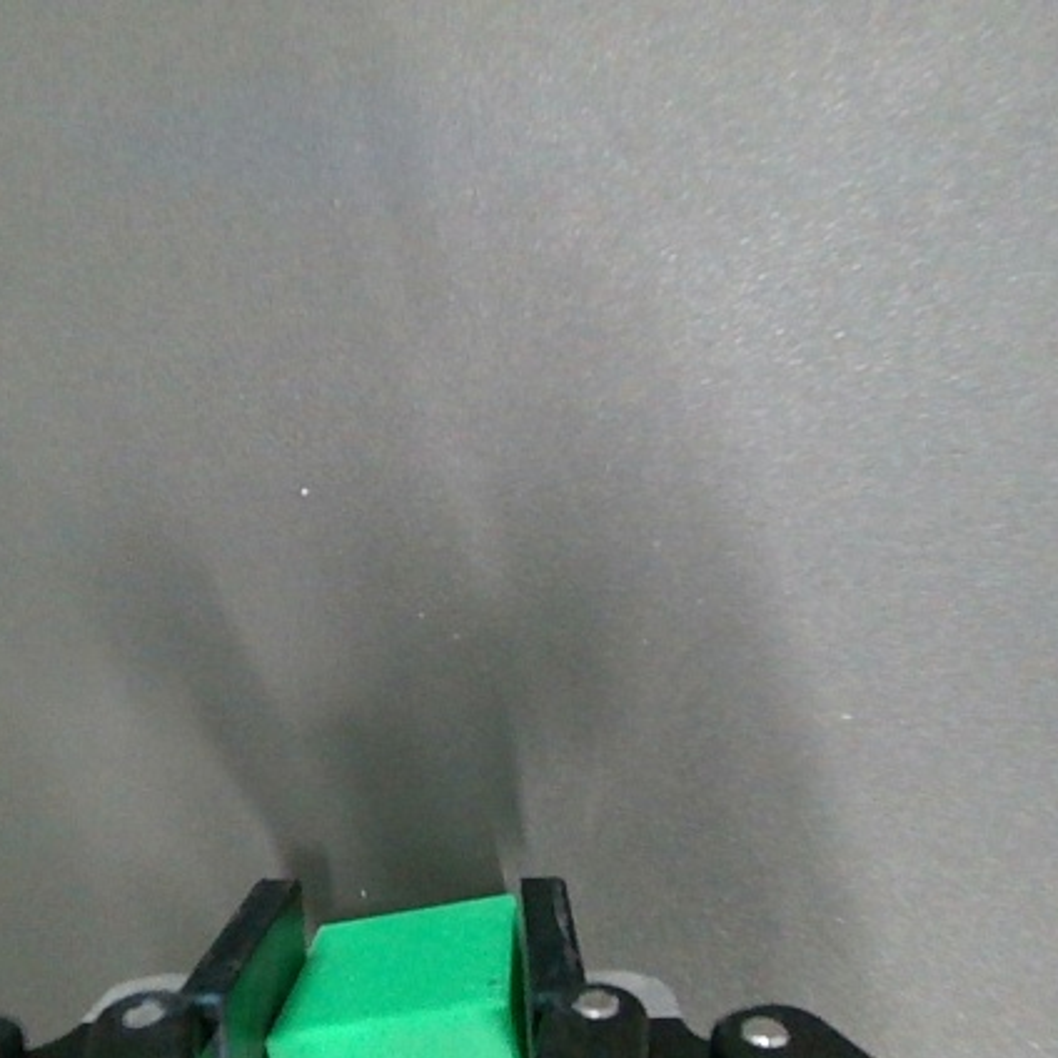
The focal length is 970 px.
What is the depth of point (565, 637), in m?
0.163
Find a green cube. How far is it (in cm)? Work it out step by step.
Location: (393, 1046)
Endpoints: (271, 1056), (517, 1045)
Size in the image = sqrt((517 - 271)^2 + (1056 - 1045)^2) = 246 px
Actual size: about 3.4 cm
Distance from the camera = focal length * actual size / size in the image = 970 * 3.4 / 246 = 13.4 cm
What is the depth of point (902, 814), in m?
0.159
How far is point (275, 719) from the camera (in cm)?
17.3
